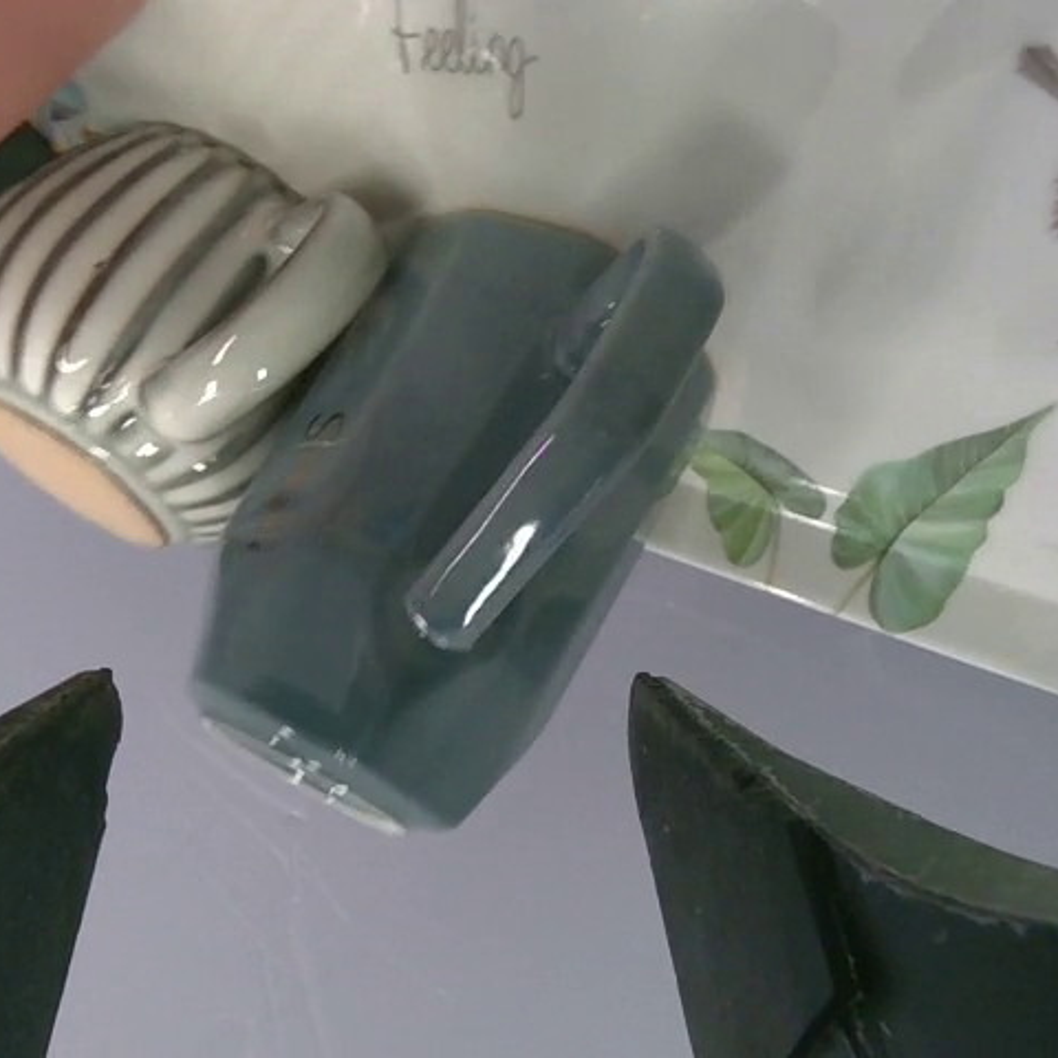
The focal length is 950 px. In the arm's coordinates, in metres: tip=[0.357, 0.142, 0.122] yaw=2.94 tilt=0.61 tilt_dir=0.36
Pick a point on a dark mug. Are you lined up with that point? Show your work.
Dark mug: pixel (446, 549)
Spot straight below the gripper: (453, 566)
Gap right in the image ~ -0.003 m
Gap up in the image ~ -0.003 m
Image right, in the arm's axes = (cos(yaw), sin(yaw)) = (cos(2.94), sin(2.94)) = (-0.980, 0.200)
Image up, in the arm's axes = (-sin(yaw), cos(yaw)) = (-0.200, -0.980)
Move = gap right * image right + gap up * image up = -0.003 * (-0.980, 0.200) + (-0.003) * (-0.200, -0.980) = (0.004, 0.002) m
Target = tip + move = (0.357, 0.142) + (0.004, 0.002) = (0.361, 0.144) m
Length of the move = sqrt(0.004**2 + 0.002**2) = 0.004 m
Lined up (within 0.02 m)? 0.004 < 0.02, so yes
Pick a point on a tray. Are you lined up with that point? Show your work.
Tray: pixel (1021, 549)
Spot straight below the gripper: (453, 566)
Gap right in the image ~ 0.097 m
Gap up in the image ~ -0.040 m
Image right, in the arm's axes = (cos(yaw), sin(yaw)) = (cos(2.94), sin(2.94)) = (-0.980, 0.200)
Image up, in the arm's axes = (-sin(yaw), cos(yaw)) = (-0.200, -0.980)
Move = gap right * image right + gap up * image up = 0.097 * (-0.980, 0.200) + (-0.040) * (-0.200, -0.980) = (-0.087, 0.059) m
Target = tip + move = (0.357, 0.142) + (-0.087, 0.059) = (0.270, 0.201) m
Length of the move = sqrt((-0.087)**2 + 0.059**2) = 0.105 m
Lined up (within 0.02 m)? 0.105 >= 0.02, so no
